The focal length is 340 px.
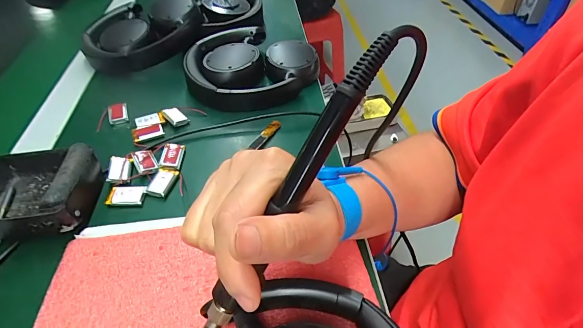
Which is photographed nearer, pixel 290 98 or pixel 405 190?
pixel 405 190

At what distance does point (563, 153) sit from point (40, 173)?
1.353 ft

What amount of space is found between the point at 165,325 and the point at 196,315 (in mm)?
21

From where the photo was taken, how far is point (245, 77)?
17.40 inches

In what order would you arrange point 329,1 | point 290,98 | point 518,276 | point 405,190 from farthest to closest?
point 329,1, point 290,98, point 405,190, point 518,276

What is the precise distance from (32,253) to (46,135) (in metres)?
0.629

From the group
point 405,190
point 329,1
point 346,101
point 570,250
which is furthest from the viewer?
point 329,1

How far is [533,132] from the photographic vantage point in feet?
0.716

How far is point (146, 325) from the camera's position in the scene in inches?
8.99

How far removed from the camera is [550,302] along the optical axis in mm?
187

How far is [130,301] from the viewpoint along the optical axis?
9.42 inches

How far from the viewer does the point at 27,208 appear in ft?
0.980

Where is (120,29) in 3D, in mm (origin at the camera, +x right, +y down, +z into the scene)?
(-265, -208, 532)

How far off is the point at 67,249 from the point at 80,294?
0.139 feet

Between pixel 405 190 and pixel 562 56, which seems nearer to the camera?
pixel 562 56

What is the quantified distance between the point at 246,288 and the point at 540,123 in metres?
0.202

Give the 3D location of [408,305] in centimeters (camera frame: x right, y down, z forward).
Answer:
(12.8, 15.6, 37.8)

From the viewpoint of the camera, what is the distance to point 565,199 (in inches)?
7.38

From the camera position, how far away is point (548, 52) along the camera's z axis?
217mm

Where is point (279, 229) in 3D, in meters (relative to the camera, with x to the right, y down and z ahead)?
(-0.005, 0.028, 0.145)

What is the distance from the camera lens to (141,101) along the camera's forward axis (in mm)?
496

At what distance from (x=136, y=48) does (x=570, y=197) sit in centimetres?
47.9

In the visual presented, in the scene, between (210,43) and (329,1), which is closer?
(210,43)
